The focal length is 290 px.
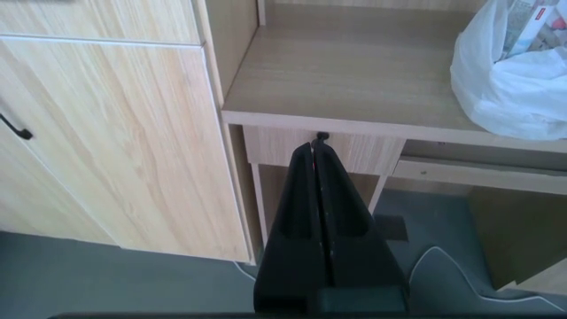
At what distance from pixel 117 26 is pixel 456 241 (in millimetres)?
1215

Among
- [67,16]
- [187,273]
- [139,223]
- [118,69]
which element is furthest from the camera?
[187,273]

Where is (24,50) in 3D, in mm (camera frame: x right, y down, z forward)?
(-375, -169, 409)

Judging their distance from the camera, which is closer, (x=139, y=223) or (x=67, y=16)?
(x=67, y=16)

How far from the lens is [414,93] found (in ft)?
1.696

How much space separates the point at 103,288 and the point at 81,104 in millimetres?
681

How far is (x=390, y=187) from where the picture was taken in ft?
3.974

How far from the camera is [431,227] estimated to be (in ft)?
3.649

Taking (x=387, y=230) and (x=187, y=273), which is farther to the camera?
(x=387, y=230)

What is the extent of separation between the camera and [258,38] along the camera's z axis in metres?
0.634

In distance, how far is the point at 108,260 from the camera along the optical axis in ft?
3.096

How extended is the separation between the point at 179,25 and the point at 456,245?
3.789 feet

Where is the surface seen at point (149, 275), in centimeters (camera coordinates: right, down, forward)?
(-43.4, 34.8, 91.9)

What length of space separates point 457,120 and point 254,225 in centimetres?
56.5

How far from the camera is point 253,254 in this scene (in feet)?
2.968

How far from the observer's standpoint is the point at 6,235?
3.266ft

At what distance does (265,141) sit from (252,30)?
27.4cm

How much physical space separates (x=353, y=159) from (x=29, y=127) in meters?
0.607

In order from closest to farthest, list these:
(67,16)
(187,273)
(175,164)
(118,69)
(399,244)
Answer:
(67,16)
(118,69)
(175,164)
(187,273)
(399,244)

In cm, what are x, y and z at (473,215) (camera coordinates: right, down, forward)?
(74.7, 19.2, 112.3)

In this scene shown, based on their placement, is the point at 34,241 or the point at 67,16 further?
the point at 34,241

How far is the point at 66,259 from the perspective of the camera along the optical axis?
37.26 inches

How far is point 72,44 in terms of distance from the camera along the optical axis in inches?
15.57
